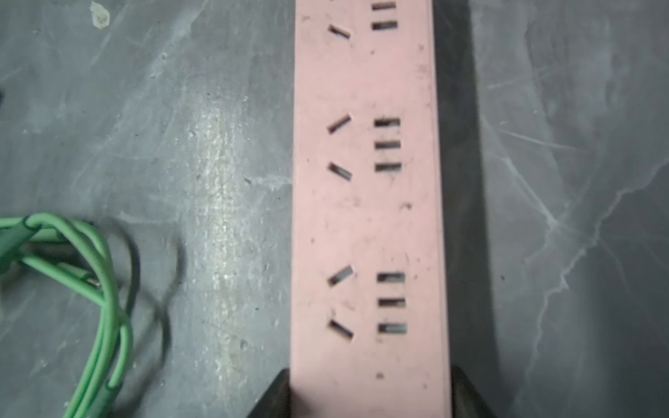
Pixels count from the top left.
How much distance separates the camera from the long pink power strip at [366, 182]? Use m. Depth: 0.086m.
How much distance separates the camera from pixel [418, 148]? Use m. Depth: 0.084m.
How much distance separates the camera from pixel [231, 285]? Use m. Depth: 0.124m.
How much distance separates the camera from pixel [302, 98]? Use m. Depth: 0.093m.
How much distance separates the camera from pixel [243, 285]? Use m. Depth: 0.123m.
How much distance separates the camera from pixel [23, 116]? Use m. Depth: 0.148m.
